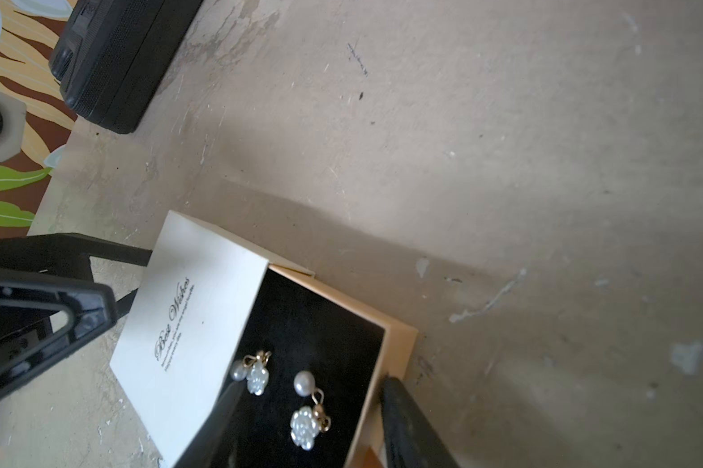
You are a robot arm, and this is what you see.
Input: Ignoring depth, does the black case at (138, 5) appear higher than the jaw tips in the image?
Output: Yes.
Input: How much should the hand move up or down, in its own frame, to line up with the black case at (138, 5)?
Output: In the end effector's frame, the vertical correction needed to align with the black case at (138, 5) is 13.7 centimetres up.
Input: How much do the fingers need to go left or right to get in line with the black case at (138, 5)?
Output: The lateral shift required before the jaws line up with the black case at (138, 5) is 17.1 centimetres left.
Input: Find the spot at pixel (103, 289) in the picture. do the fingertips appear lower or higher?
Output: The fingertips are lower in the picture.
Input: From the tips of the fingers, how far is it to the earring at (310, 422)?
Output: The straight-line distance between the gripper tips and the earring at (310, 422) is 1.2 centimetres.
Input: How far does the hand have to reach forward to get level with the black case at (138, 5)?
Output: Counting only the direction the gripper points, the black case at (138, 5) is ahead of the jaw tips by 28.7 centimetres.
